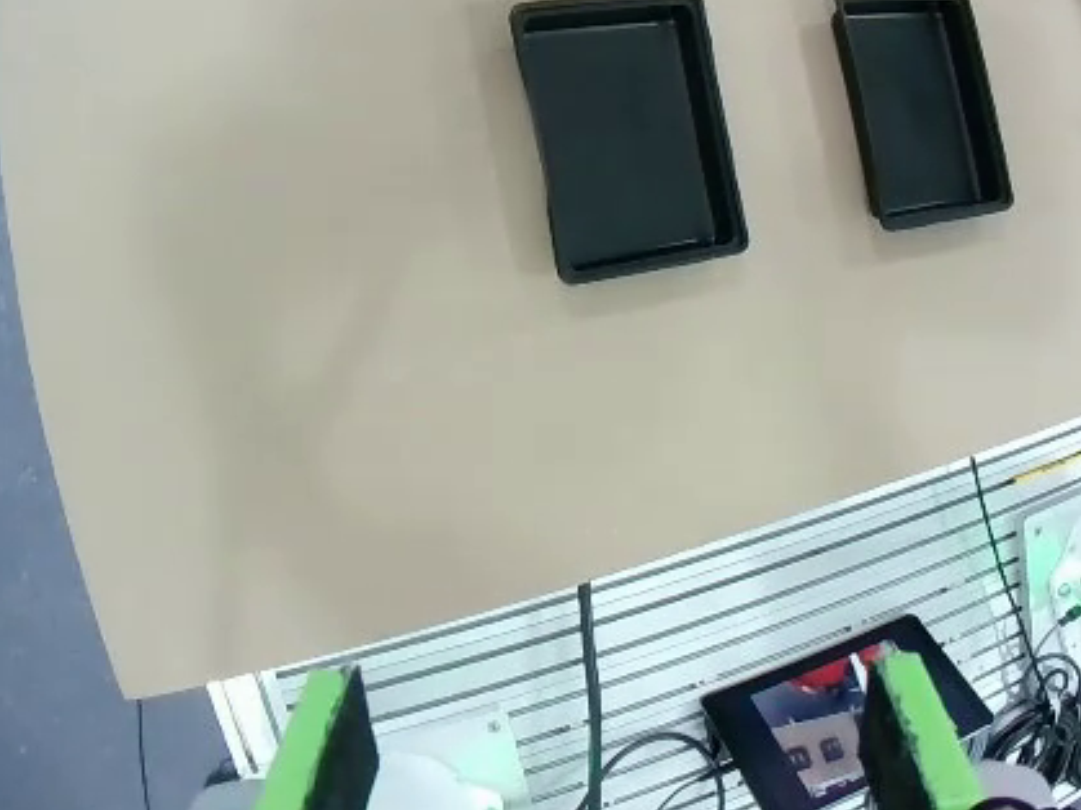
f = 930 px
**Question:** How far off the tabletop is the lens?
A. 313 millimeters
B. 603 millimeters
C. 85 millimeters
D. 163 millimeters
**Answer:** B

